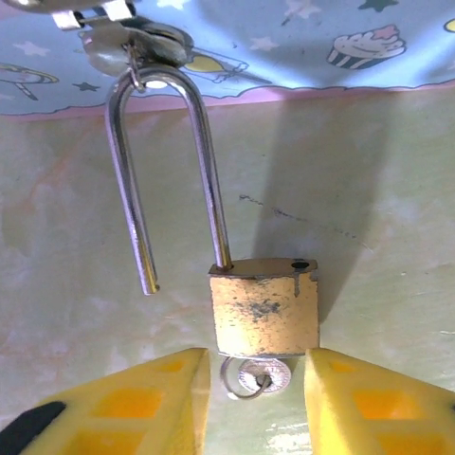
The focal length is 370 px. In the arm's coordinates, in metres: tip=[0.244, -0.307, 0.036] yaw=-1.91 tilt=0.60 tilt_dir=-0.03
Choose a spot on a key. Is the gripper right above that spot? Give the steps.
Key: pixel (264, 377)
Where the gripper would land: (259, 339)
Offset right in the picture ≈ -0.002 m
Offset up in the picture ≈ -0.016 m
Picture right, in the arm's axes = (cos(yaw), sin(yaw)) = (cos(-1.91), sin(-1.91)) = (-0.333, -0.943)
Picture up, in the arm's axes = (-sin(yaw), cos(yaw)) = (0.943, -0.333)
Move = offset right * picture right + offset up * picture up = -0.002 * (-0.333, -0.943) + (-0.016) * (0.943, -0.333) = (-0.014, 0.007) m
New position = tip + move = (0.244, -0.307) + (-0.014, 0.007) = (0.230, -0.300) m
Length of the move = sqrt((-0.014)^2 + 0.007^2) = 0.016 m
Lined up (within 0.02 m)? 0.016 < 0.02, so yes
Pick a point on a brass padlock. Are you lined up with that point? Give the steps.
Brass padlock: pixel (263, 311)
Where the gripper would land: (259, 339)
Offset right in the picture ≈ 0.000 m
Offset up in the picture ≈ 0.008 m
Picture right, in the arm's axes = (cos(yaw), sin(yaw)) = (cos(-1.91), sin(-1.91)) = (-0.333, -0.943)
Picture up, in the arm's axes = (-sin(yaw), cos(yaw)) = (0.943, -0.333)
Move = offset right * picture right + offset up * picture up = 0.000 * (-0.333, -0.943) + 0.008 * (0.943, -0.333) = (0.008, -0.003) m
New position = tip + move = (0.244, -0.307) + (0.008, -0.003) = (0.252, -0.310) m
Length of the move = sqrt(0.008^2 + (-0.003)^2) = 0.009 m
Lined up (within 0.02 m)? 0.009 < 0.02, so yes
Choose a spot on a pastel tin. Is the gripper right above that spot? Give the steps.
Pastel tin: pixel (328, 38)
Where the gripper would land: (259, 339)
Offset right in the picture ≈ 0.018 m
Offset up in the picture ≈ 0.070 m
Picture right, in the arm's axes = (cos(yaw), sin(yaw)) = (cos(-1.91), sin(-1.91)) = (-0.333, -0.943)
Picture up, in the arm's axes = (-sin(yaw), cos(yaw)) = (0.943, -0.333)
Move = offset right * picture right + offset up * picture up = 0.018 * (-0.333, -0.943) + 0.070 * (0.943, -0.333) = (0.060, -0.040) m
New position = tip + move = (0.244, -0.307) + (0.060, -0.040) = (0.304, -0.347) m
Length of the move = sqrt(0.060^2 + (-0.040)^2) = 0.072 m
Lined up (within 0.02 m)? 0.072 >= 0.02, so no
